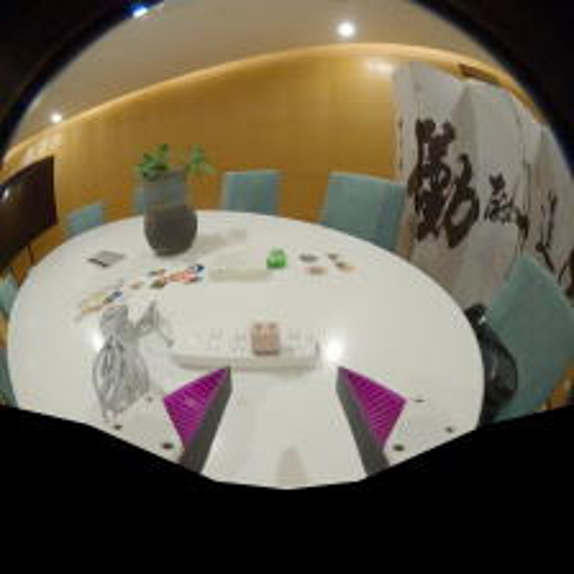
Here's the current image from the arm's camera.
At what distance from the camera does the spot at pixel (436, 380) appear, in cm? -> Approximately 27.9 centimeters
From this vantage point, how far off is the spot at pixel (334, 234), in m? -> Approximately 0.845 meters
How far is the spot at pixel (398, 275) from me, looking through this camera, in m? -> Approximately 0.573 meters
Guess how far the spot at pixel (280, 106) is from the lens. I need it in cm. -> Approximately 198.8 centimeters
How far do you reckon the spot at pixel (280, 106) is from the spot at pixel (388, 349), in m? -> Approximately 2.769 meters
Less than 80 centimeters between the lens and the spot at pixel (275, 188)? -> Nope
